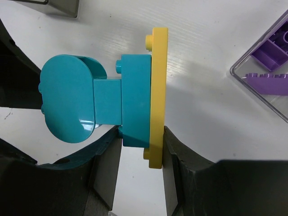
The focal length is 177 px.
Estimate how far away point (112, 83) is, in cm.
11.8
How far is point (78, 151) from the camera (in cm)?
9.0
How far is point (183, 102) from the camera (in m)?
0.255
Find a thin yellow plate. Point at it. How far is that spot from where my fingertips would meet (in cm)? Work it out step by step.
Where the fingertips would meet: pixel (141, 129), depth ≈ 14.9 cm
Thin yellow plate: pixel (157, 90), depth ≈ 11.4 cm
Ahead = object depth - fingertip depth = 11.4 - 14.9 = -3.5 cm
Right of the fingertips ≈ 1.2 cm
Down from the fingertips ≈ -3.0 cm
Distance = √(ahead² + right² + down²) = √((-3.5)² + 1.2² + (-3.0)²) = 4.8 cm
